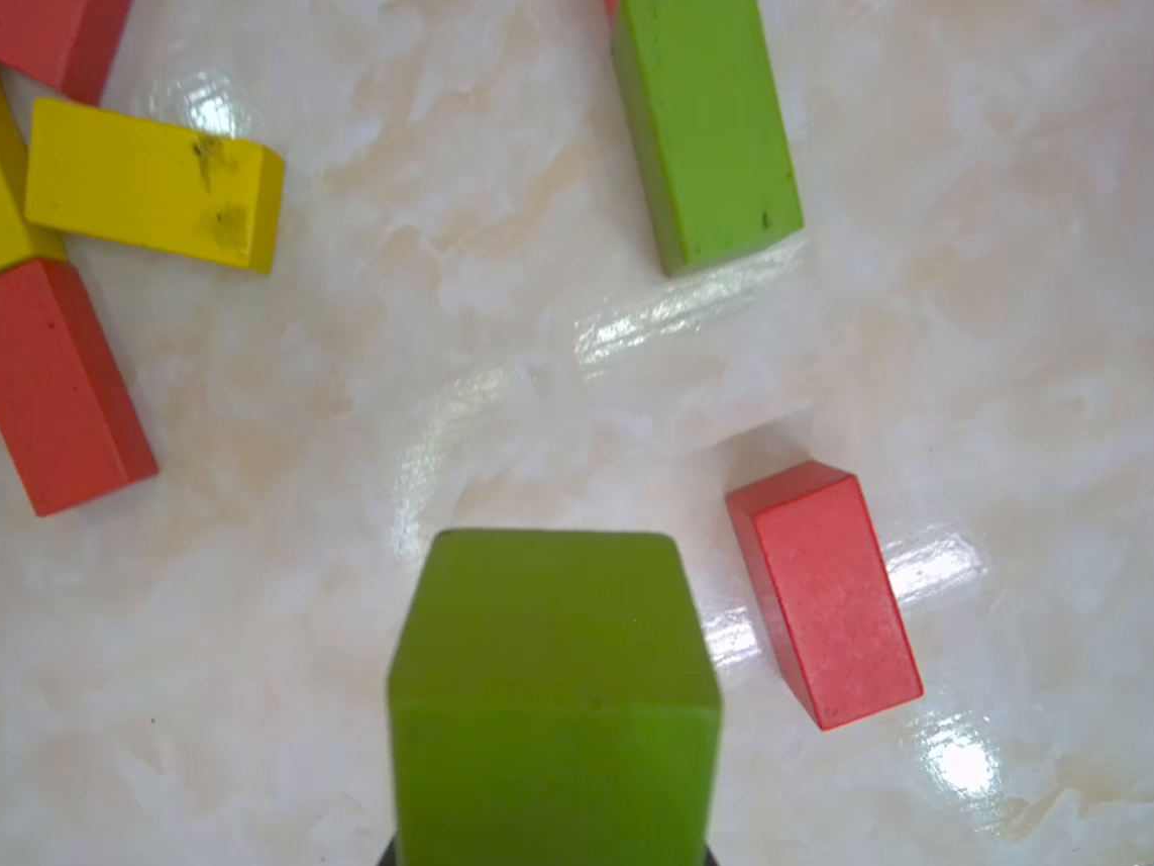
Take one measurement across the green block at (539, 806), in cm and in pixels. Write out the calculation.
Actual size ≈ 3.0 cm
Edge pixels: (396, 806), (708, 806)
Size in the image = 708 − 396 = 312 px
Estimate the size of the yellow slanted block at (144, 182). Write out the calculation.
Actual size ≈ 6.3 cm
Edge pixels: (31, 159), (279, 211)
Size in the image = √((279 − 31)² + (211 − 159)²) = 253 px
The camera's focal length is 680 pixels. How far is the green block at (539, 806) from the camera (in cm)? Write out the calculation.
Distance from the camera = focal length × actual size / size in the image = 680 × 3.0 / 312 = 6.5 cm
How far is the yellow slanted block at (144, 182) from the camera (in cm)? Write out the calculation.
Distance from the camera = focal length × actual size / size in the image = 680 × 6.3 / 253 = 16.9 cm
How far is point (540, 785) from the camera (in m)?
0.063
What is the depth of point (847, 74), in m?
0.182
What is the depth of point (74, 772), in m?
0.213
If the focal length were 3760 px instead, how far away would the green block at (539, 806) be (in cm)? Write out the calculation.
Distance from the camera = focal length × actual size / size in the image = 3760 × 3.0 / 312 = 36.2 cm
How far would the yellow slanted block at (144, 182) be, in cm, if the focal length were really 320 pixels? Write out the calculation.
Distance from the camera = focal length × actual size / size in the image = 320 × 6.3 / 253 = 8.0 cm
